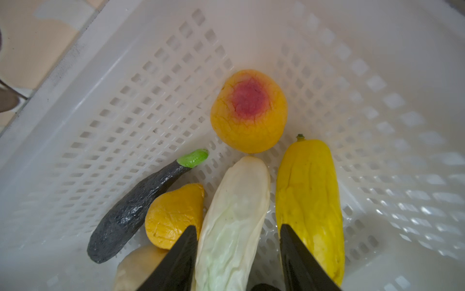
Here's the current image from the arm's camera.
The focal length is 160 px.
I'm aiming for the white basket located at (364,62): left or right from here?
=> To bring the tool in line with the white basket, nudge it right.
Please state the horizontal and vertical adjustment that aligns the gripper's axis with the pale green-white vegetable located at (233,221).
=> In gripper coordinates, pointing the fingers straight at the pale green-white vegetable located at (233,221) calls for a shift of 0.1 in left and 1.0 in down.
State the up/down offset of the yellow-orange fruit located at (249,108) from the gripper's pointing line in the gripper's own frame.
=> The TCP, moving up or down in the tool frame to center on the yellow-orange fruit located at (249,108), needs to go 2.2 in up.
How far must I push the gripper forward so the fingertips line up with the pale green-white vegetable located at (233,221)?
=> Moving straight along its axis, the tool tip reaches the level of the pale green-white vegetable located at (233,221) after 1.1 in.
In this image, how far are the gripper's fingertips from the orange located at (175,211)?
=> From the end effector fingertips to the orange located at (175,211) it is 2.7 in.
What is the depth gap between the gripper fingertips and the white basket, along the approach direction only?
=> Looking down the gripper's axis, the fingertips are behind the white basket by 0.9 in.
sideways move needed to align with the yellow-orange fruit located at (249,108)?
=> I need to move sideways to line up with the yellow-orange fruit located at (249,108), and the move is 0.4 in right.
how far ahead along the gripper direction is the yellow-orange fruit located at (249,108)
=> Along where the gripper points, the separation between its tips and the yellow-orange fruit located at (249,108) is 1.9 in.
